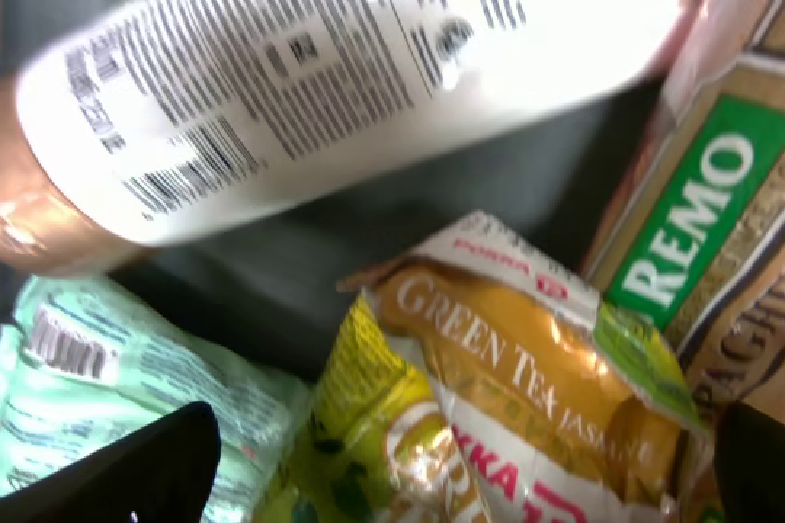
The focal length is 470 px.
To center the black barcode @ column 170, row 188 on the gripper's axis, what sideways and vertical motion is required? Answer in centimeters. 5.9 to the left and 4.3 up
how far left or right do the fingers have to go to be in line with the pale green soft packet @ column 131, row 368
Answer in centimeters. 9.2 to the left
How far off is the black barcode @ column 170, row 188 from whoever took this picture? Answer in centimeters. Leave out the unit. 9.8
